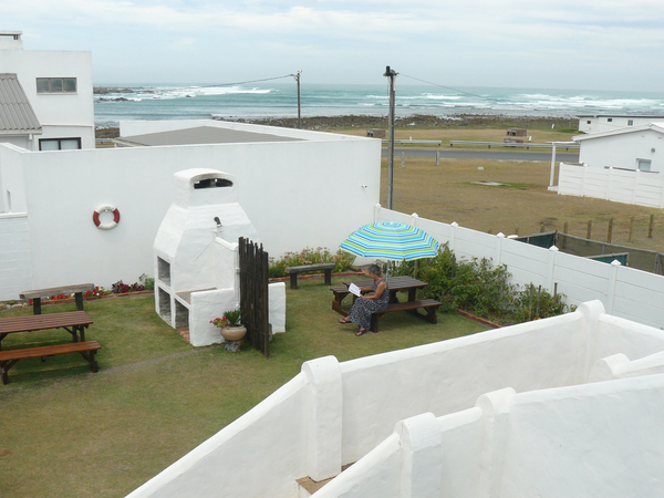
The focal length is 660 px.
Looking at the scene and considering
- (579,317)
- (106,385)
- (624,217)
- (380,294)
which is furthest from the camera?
(624,217)

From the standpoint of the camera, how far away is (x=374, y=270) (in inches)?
469

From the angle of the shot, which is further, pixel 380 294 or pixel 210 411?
pixel 380 294

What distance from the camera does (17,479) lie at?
7.31 meters

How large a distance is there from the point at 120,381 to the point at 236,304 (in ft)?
8.14

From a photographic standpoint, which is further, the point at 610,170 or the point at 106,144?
the point at 106,144

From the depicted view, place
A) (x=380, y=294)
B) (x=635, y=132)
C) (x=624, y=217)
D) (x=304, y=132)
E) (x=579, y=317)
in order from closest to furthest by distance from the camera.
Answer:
(x=579, y=317), (x=380, y=294), (x=304, y=132), (x=624, y=217), (x=635, y=132)

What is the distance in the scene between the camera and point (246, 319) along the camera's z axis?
11.5 m

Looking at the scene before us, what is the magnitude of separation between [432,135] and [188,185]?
59.1 metres

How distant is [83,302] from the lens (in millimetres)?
13875

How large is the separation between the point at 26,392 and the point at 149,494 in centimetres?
505

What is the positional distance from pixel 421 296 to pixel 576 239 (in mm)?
3979

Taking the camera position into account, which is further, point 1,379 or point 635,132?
point 635,132

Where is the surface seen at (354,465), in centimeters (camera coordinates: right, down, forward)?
(18, 174, 533)

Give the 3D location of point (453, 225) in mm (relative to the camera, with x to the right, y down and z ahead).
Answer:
(2706, -531, 14812)

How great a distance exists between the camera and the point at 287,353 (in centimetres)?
1123

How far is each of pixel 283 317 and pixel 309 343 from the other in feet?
2.44

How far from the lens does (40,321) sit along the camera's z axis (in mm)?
10563

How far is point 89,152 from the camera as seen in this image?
13820 mm

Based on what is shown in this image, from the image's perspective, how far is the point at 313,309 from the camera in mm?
13758

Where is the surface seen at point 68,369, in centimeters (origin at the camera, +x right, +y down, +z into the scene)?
(-417, 190, 1049)

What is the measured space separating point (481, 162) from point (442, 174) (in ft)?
25.3

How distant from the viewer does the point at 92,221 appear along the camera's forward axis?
46.2 feet
